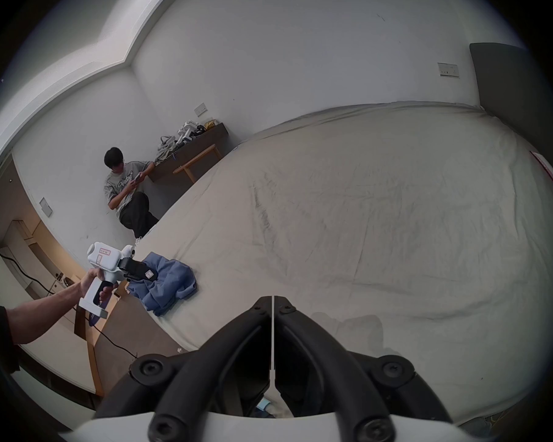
The spot at column 272, row 152 is how far from the camera? Tell me briefly.
Somewhere near 789 millimetres.
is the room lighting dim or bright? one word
Dim
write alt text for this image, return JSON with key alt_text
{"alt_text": "Fisheye view over a black two-finger gripper facing a large pale-sheeted bed, with crumpled blue fabric on its left edge, a hand holding a white device, and a person sitting by the wall."}
How far does the bed at column 361, row 231 lie from the point of view of this shot? Tell me briefly.
Maybe 272 millimetres.
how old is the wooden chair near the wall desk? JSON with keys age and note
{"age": null, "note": "can't tell the chair's age from a photo"}
